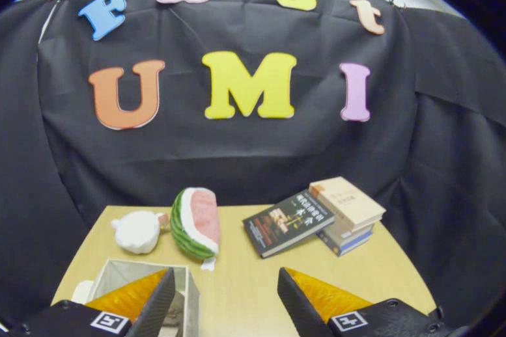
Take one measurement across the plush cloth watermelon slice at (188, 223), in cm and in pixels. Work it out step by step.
Actual size ≈ 14.3 cm
Opposite edges: (170, 223), (219, 223)
Apparent size = 219 - 170 = 49 px
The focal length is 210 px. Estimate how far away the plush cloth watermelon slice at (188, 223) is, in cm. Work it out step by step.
Depth = focal length × actual size / apparent size = 210 × 14.3 / 49 = 61.3 cm
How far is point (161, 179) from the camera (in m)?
0.879
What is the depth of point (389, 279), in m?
0.425
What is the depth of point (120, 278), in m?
0.394
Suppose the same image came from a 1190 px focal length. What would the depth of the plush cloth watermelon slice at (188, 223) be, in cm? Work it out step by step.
Depth = focal length × actual size / apparent size = 1190 × 14.3 / 49 = 347.3 cm
